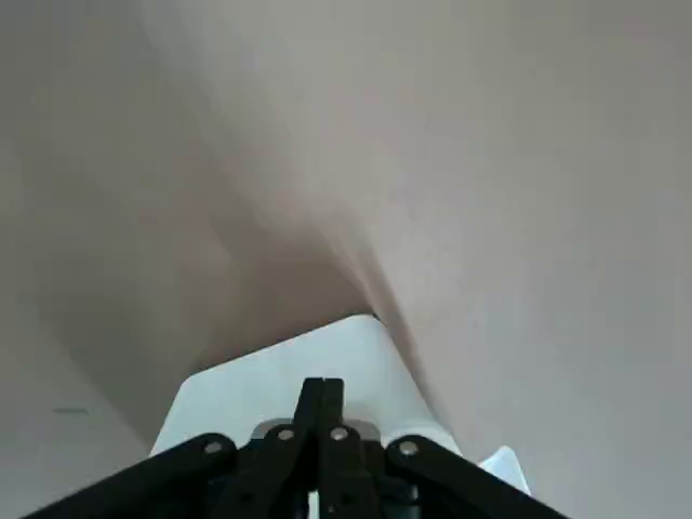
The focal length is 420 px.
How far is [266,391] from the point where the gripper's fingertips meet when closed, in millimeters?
63

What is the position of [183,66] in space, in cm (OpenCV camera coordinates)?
(-7.7, -9.3, 19.5)

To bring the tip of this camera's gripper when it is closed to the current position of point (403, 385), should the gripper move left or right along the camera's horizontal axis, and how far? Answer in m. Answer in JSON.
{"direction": "right", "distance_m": 0.033}

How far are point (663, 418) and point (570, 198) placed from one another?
217 mm

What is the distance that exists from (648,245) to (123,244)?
12.40 inches

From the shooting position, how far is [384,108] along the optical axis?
0.702 ft

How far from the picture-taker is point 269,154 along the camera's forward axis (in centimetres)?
21.5

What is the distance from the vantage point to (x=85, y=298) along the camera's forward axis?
0.23 m

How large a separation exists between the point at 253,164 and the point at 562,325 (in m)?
0.22

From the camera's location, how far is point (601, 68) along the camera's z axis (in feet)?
0.72

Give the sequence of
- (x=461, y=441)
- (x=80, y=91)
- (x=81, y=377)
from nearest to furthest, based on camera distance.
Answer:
(x=80, y=91)
(x=81, y=377)
(x=461, y=441)

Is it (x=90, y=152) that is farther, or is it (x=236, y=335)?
(x=236, y=335)

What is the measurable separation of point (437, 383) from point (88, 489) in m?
0.23

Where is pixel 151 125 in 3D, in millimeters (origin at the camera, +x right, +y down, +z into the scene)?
(-95, -68, 203)

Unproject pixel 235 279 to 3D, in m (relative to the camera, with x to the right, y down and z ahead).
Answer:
(-0.064, 0.008, 0.238)

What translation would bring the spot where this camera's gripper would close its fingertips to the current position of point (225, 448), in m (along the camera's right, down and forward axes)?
(-0.023, -0.004, -0.050)

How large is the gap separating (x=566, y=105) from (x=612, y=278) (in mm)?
120

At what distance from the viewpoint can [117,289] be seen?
0.23m

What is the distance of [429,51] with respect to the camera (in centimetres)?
20.6

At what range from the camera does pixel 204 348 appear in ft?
0.83

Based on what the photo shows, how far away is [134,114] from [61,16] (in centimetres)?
4.6

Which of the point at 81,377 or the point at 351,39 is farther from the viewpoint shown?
the point at 81,377

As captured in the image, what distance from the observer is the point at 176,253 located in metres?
0.23

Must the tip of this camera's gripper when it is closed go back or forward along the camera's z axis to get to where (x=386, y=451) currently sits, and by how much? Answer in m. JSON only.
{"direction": "back", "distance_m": 0.050}

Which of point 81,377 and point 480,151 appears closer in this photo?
point 480,151

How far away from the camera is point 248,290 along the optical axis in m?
0.24

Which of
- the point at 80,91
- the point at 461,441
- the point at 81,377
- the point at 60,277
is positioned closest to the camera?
the point at 80,91
